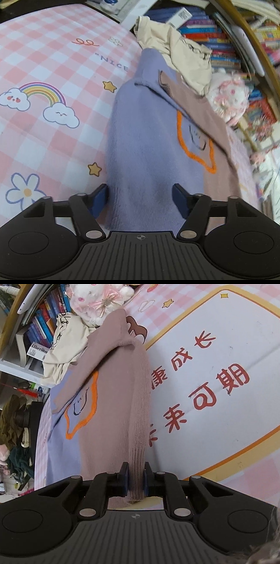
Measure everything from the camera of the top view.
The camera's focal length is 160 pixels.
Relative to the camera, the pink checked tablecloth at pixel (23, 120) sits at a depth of 14 centimeters.
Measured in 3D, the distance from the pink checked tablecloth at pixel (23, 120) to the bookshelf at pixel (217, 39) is 66 centimeters.
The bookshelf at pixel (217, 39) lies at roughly 48 centimeters from the camera.
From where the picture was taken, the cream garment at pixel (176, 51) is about 46 centimeters away.
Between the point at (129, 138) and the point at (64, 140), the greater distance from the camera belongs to the point at (129, 138).
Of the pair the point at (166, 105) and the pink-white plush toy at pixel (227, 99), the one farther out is the pink-white plush toy at pixel (227, 99).
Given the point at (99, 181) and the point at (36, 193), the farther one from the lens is the point at (99, 181).
